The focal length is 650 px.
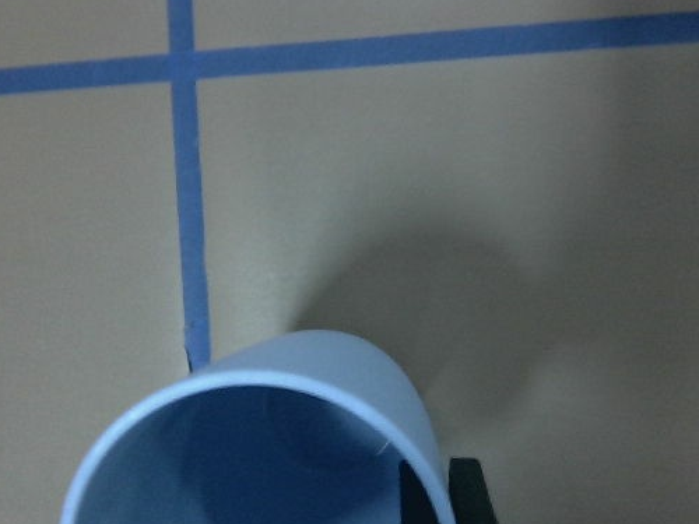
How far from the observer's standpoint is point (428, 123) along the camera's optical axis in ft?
0.730

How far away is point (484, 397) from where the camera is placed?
0.225m

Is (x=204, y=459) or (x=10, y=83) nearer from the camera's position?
(x=204, y=459)

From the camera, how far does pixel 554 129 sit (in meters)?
0.215

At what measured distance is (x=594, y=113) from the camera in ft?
0.698

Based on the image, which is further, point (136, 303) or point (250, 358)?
point (136, 303)

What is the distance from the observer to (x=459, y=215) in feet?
0.728

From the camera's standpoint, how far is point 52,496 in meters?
0.255

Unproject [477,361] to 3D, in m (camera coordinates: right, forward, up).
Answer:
(0.045, 0.224, -0.035)

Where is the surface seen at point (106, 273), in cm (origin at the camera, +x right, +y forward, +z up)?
(-8.9, 24.4, -0.4)

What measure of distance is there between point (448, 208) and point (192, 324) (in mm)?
102

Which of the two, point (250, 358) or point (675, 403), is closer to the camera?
point (250, 358)

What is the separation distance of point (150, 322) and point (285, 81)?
0.329 ft

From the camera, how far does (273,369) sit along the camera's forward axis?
0.481 feet

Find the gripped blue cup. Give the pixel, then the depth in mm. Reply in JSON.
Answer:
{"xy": [252, 488], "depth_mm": 206}

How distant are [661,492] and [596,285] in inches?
3.01

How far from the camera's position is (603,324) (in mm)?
215

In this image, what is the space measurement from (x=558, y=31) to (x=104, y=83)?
6.36 inches
